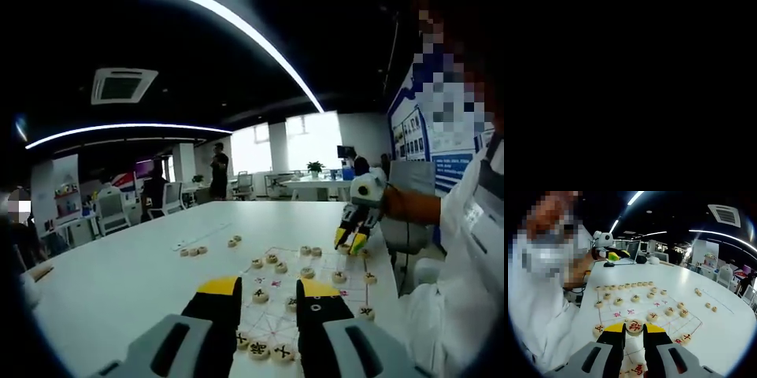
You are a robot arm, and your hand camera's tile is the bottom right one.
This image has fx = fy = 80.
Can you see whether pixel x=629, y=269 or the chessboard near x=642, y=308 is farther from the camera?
Pixel x=629, y=269
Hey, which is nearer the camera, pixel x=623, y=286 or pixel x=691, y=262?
Pixel x=623, y=286
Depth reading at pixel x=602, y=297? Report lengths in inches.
About 10.2 inches
